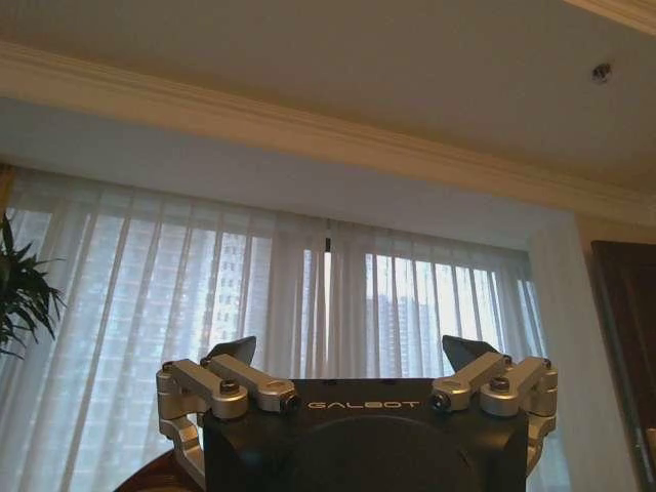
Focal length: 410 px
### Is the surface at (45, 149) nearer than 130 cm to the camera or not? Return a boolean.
False

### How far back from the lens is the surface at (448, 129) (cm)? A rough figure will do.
I'd estimate 215 cm.

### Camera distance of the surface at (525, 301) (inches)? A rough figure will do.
Estimated at 130 in.

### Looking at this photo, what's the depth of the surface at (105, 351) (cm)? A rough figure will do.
Depth: 222 cm.

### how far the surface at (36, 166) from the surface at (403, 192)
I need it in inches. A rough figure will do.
About 81 in apart.

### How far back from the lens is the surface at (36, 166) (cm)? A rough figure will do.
Looks like 223 cm.

